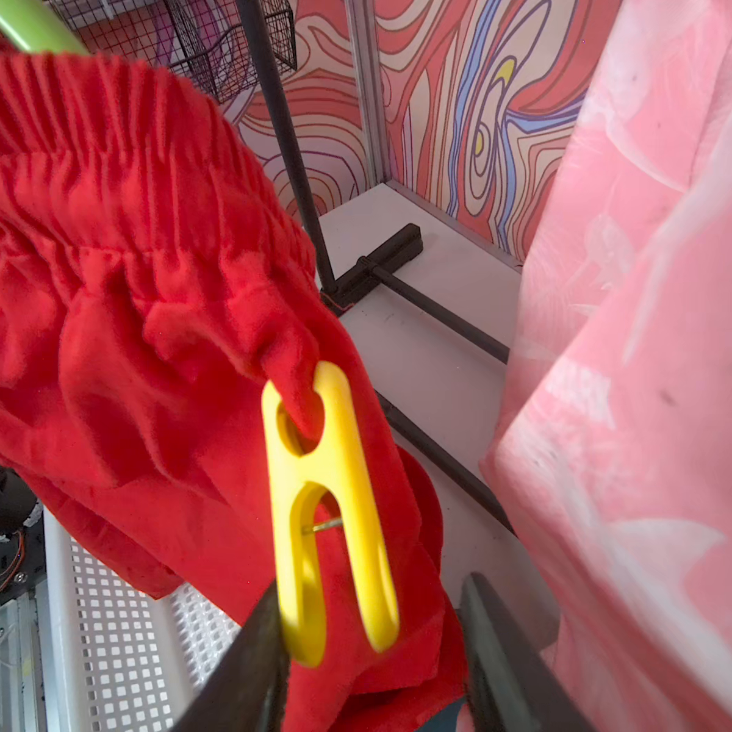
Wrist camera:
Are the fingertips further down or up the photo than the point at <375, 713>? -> Up
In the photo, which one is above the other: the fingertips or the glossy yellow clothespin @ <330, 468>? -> The glossy yellow clothespin @ <330, 468>
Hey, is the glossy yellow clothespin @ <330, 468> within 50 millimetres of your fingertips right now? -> Yes
